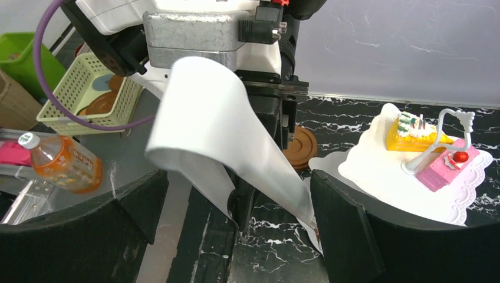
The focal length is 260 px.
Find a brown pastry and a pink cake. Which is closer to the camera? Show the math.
Brown pastry: pixel (113, 85), depth ~ 81.6 cm
Pink cake: pixel (438, 174), depth ~ 29.9 cm
Comparison: 29.9 < 81.6
Closer to the camera: pink cake
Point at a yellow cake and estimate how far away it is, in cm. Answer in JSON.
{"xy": [412, 134], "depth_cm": 32.5}
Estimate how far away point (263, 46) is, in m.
0.127
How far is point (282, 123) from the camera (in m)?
0.201
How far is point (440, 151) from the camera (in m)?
0.319
